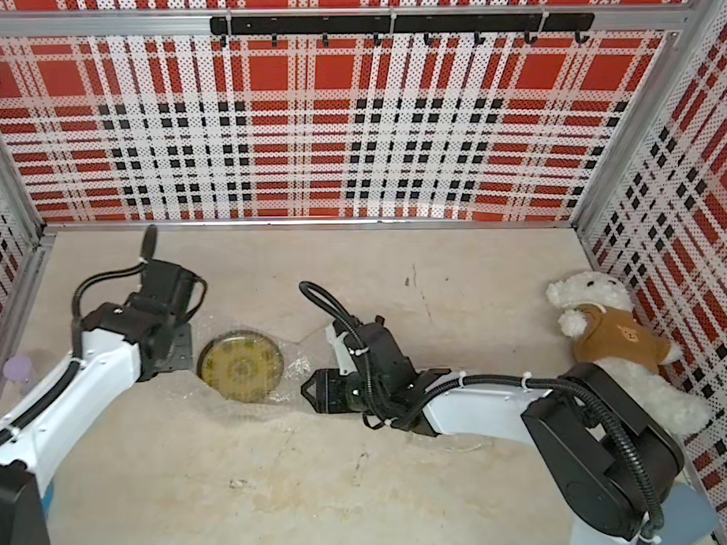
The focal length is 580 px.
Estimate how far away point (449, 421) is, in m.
0.664
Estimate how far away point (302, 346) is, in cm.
99.9
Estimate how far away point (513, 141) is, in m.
1.132
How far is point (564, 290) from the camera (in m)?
1.060
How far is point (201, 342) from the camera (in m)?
1.044
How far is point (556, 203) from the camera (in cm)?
123.1
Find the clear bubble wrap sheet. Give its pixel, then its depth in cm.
(249, 466), 90.3 cm
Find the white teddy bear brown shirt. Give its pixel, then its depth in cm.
(596, 310), 97.8 cm
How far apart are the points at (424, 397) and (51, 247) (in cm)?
86.6
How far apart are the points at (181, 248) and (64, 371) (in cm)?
68.9
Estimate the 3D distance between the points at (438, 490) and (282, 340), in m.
0.353
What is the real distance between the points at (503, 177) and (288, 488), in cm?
77.1
